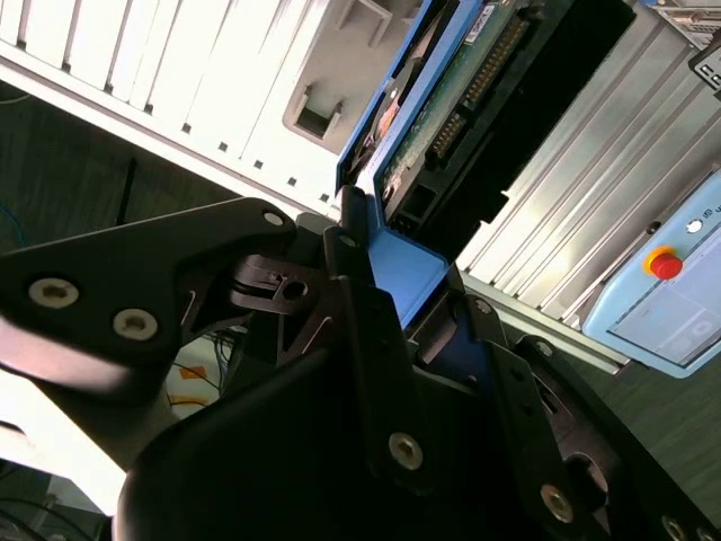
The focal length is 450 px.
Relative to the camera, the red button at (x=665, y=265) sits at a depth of 484 millimetres.
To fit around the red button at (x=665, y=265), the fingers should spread 29 millimetres.
